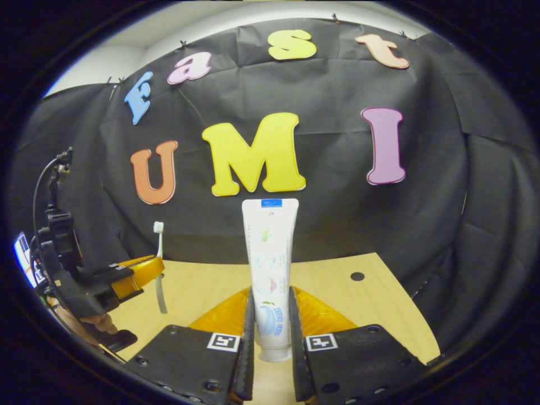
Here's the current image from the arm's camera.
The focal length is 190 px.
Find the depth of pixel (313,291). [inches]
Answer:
~20.8 in
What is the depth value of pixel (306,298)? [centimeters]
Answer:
~11.1 cm
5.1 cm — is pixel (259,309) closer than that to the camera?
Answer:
No
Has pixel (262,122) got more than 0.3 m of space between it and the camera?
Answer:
Yes
